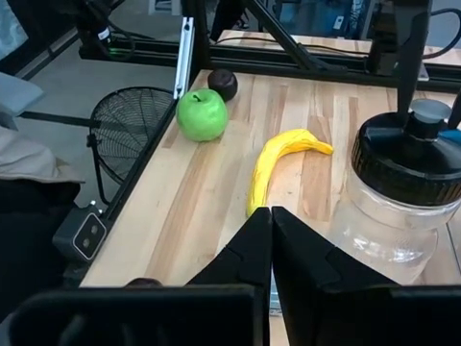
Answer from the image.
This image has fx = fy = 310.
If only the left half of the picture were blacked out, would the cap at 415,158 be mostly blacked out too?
no
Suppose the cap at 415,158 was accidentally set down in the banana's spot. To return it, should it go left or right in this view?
right
